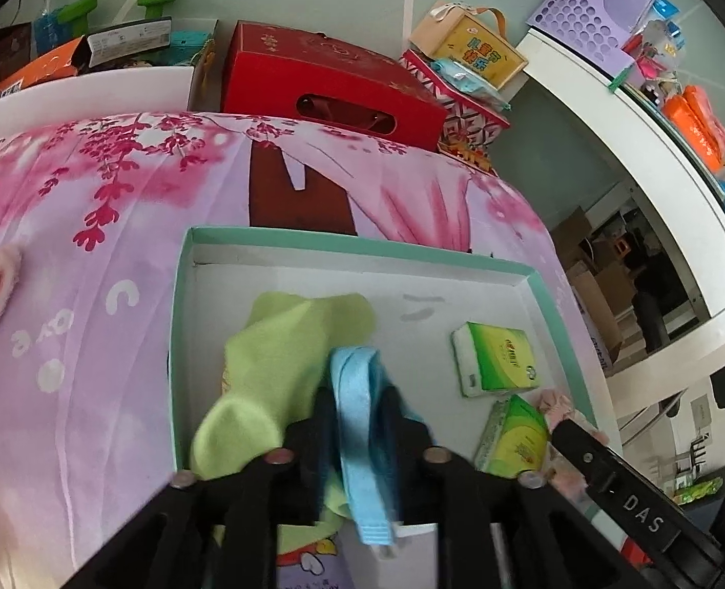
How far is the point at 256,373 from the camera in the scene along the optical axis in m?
0.104

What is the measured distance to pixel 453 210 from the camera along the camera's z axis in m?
0.315

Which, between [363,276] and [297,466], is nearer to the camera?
[297,466]

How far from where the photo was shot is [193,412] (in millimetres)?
123

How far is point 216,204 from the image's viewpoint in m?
0.195

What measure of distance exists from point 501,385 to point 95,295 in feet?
0.814

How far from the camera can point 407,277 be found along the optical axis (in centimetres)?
22.8

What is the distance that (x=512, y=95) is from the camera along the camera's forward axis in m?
0.568

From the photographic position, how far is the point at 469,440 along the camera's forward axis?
0.582 ft

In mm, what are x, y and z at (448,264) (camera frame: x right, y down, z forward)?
(65, -23, 233)

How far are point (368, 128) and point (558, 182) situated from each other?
1120mm

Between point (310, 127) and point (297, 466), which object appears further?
point (310, 127)

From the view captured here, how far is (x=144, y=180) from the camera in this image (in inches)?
6.95

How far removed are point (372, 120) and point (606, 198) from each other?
1.599 meters

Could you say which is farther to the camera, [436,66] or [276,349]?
[436,66]

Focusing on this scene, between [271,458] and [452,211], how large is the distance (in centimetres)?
29.8

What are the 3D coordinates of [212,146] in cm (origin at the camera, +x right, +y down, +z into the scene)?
(-12.3, -12.6, 22.1)

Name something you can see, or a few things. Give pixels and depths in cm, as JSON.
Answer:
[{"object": "pink floral cloth", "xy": [99, 251], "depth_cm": 13.9}, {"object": "blue face mask", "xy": [360, 425], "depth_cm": 10.1}, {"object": "lime-green cloth", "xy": [283, 358], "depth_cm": 11.0}]
